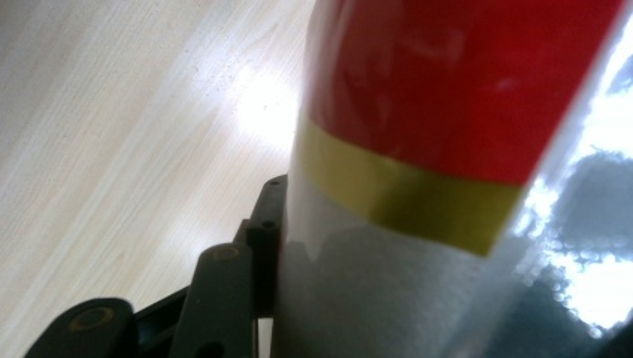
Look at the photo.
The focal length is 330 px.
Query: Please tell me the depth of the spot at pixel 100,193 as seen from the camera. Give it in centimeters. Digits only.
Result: 22.9
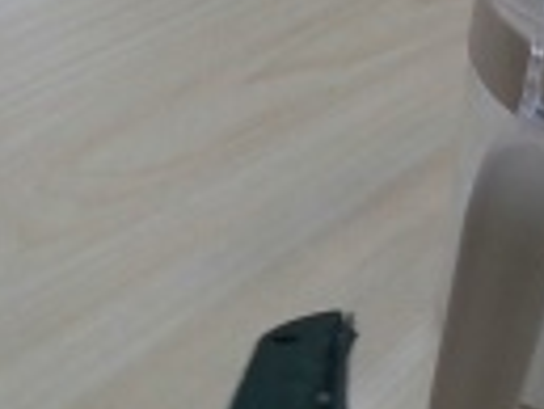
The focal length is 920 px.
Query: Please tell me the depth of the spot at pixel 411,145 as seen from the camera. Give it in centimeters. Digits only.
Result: 29.3
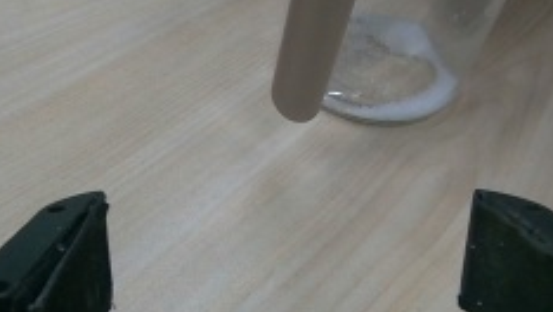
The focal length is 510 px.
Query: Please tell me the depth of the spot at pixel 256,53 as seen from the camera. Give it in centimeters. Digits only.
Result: 22.8
